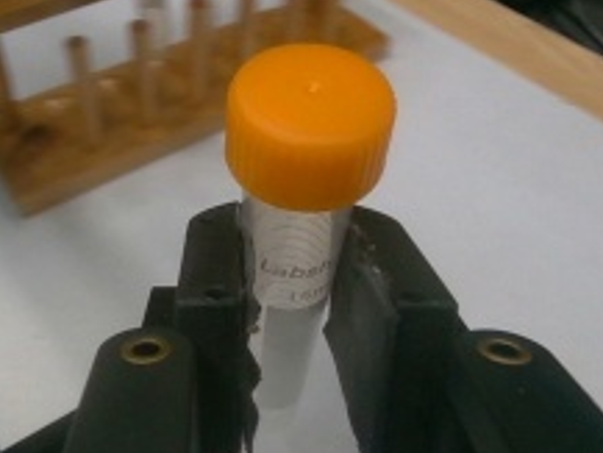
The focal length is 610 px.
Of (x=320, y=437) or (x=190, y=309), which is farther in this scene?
(x=320, y=437)

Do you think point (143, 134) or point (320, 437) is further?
point (143, 134)

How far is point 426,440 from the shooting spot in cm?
8.1

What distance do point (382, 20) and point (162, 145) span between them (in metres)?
0.195

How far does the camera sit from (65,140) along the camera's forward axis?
289 mm

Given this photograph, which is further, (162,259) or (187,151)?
(187,151)

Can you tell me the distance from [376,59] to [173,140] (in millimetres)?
148

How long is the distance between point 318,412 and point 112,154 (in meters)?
0.155

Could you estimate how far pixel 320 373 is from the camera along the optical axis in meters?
0.239

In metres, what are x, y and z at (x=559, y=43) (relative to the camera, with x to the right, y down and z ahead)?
(0.183, -0.132, 0.456)

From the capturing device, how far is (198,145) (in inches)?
12.47

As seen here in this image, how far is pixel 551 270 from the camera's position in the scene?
0.286m

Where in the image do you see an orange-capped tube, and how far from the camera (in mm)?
(304, 187), 64 mm

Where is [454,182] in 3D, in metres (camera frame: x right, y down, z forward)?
(0.077, -0.023, 0.319)

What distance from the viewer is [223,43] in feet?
1.156

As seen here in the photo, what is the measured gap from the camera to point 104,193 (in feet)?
0.945

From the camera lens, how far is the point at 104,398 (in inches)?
2.31

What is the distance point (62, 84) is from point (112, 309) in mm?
163
